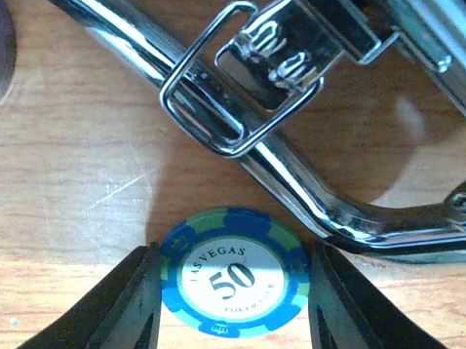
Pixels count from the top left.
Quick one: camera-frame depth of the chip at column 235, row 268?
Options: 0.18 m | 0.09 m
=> 0.09 m
